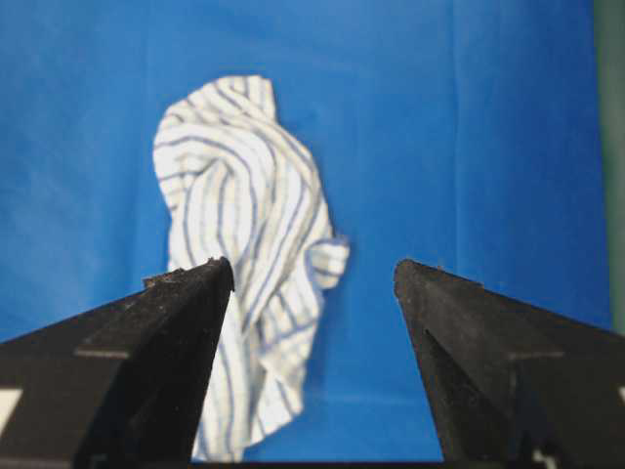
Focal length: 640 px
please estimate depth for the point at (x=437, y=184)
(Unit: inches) 21.7 in
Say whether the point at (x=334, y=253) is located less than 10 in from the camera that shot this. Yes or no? no
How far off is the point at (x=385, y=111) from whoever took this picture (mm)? 553 mm
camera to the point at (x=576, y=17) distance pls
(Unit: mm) 563 mm
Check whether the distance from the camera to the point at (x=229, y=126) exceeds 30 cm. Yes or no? yes
